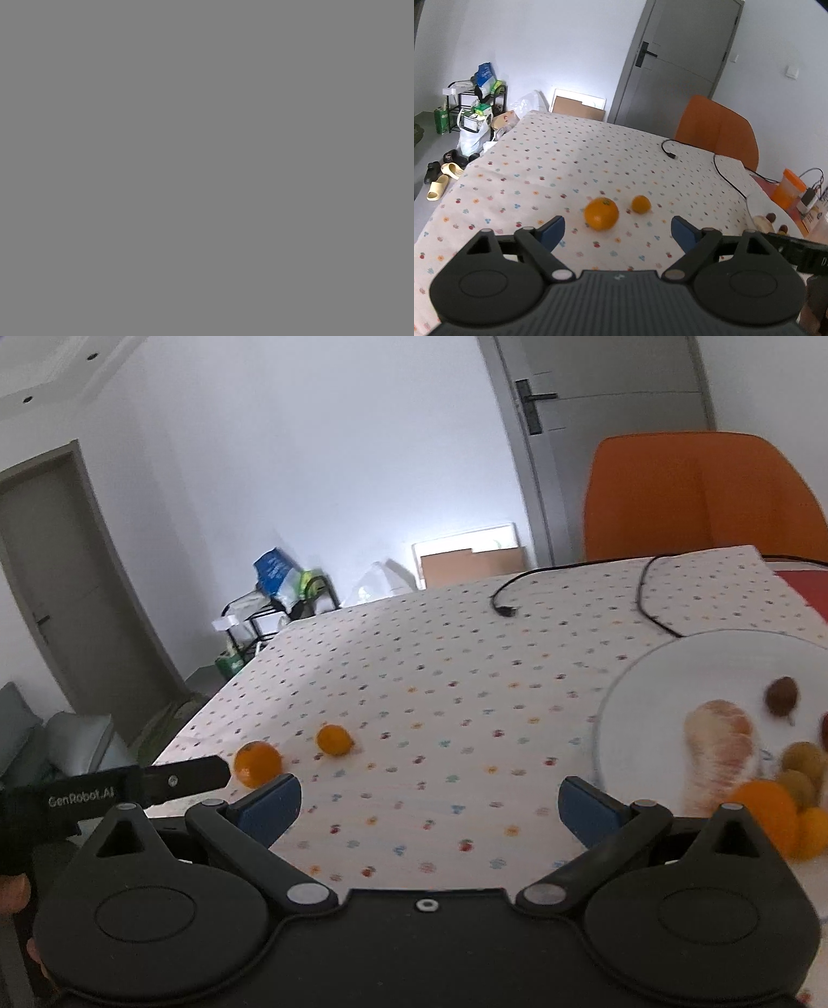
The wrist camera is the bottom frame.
Question: What's the depth of the point at (146, 672) in this frame (inches)? Digits only.
Answer: 90.4

Question: Work out which of the orange chair at (703, 493) and the white plate at (687, 671) is closer to the camera.
Answer: white plate

Question: How far back from the lens is the point at (448, 864) (inches)? Digits only.
Answer: 7.6

Question: which of the point at (574, 806) and the point at (307, 919) does the camera see from farther away
Answer: point at (574, 806)

Question: What's the depth of the point at (204, 735) in this frame (inches)? Digits only.
Answer: 15.8

Question: Which is closer to the camera if you compare the point at (212, 483) and the point at (523, 512)?
Answer: point at (523, 512)

